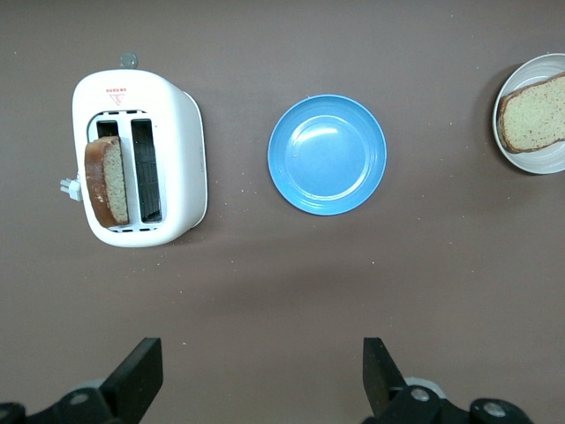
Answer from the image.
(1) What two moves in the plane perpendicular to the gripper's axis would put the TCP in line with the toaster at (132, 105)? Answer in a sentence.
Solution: Go 17.5 centimetres left and 17.3 centimetres up.
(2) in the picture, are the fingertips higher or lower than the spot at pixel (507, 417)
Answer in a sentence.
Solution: In the picture, the fingertips appear higher than the spot at pixel (507, 417).
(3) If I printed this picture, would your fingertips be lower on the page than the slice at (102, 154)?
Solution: Yes.
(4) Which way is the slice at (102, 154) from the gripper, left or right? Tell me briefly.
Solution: Looks like left.
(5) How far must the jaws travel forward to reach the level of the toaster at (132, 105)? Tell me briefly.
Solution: 26.4 centimetres ahead.
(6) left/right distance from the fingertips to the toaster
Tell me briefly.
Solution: Close to 17.5 centimetres left.
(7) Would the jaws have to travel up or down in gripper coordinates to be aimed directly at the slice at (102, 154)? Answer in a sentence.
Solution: It's up.
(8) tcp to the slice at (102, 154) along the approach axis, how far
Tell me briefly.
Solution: 21.8 centimetres more.
